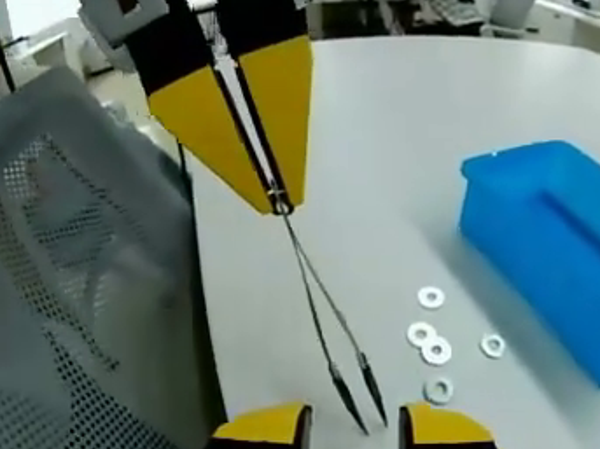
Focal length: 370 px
<question>Camera-to-surface at (74, 124) range in inches? A rough figure will do.</question>
<answer>8 inches</answer>
<question>depth from camera for the tweezers at (371, 388)
(Unit: inches) A rough figure will do.</question>
<answer>6 inches</answer>
<question>Kindly provide the distance between the tweezers at (371, 388) and the surface at (572, 34). (Unit: inches) A rough figure will do.</question>
<answer>127 inches</answer>
<question>Find the depth of the surface at (284, 378). (Unit: inches) A rough figure will do.</question>
<answer>7 inches</answer>
<question>the surface at (558, 13) vs the surface at (237, 215), which is further away</question>
<answer>The surface at (558, 13)</answer>
<question>Give me the depth of the surface at (572, 34). (Unit: inches) A rough figure will do.</question>
<answer>80 inches</answer>
